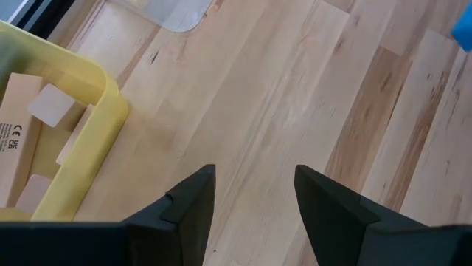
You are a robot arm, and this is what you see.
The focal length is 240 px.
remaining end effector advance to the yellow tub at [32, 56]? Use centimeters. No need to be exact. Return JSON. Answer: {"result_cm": 14}
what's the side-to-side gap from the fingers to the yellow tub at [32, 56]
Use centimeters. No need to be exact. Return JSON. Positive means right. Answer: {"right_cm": -21}
